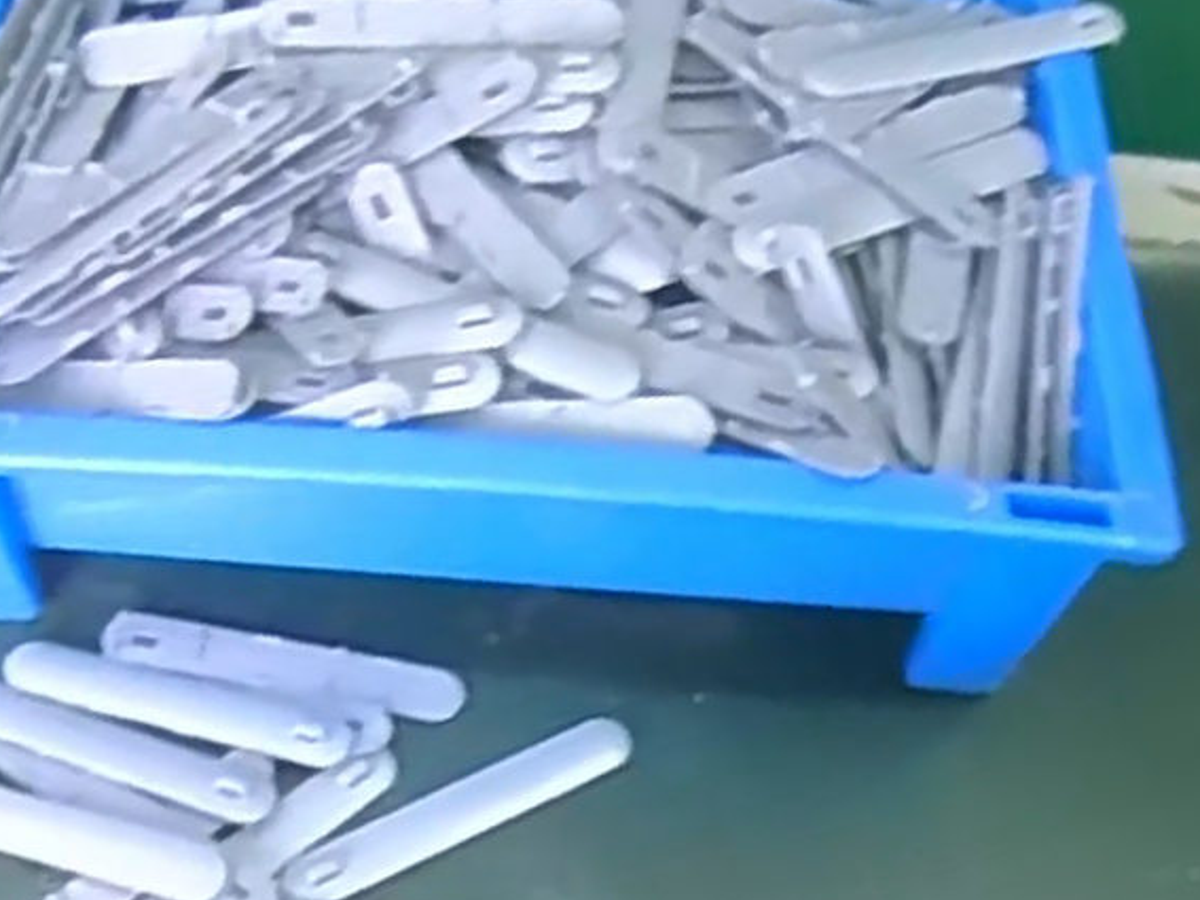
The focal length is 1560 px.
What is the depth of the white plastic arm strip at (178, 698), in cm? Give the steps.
Edge pixels: (3, 660), (353, 746)
Physical size ≈ 9.4 cm
Size in pixels = sqrt((353 - 3)^2 + (746 - 660)^2) = 360 px
Depth = focal length * physical size / size in pixels = 1560 * 9.4 / 360 = 40.7 cm
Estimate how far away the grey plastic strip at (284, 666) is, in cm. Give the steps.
Edge pixels: (104, 627), (465, 703)
Physical size ≈ 9.8 cm
Size in pixels = sqrt((465 - 104)^2 + (703 - 627)^2) = 369 px
Depth = focal length * physical size / size in pixels = 1560 * 9.8 / 369 = 41.4 cm
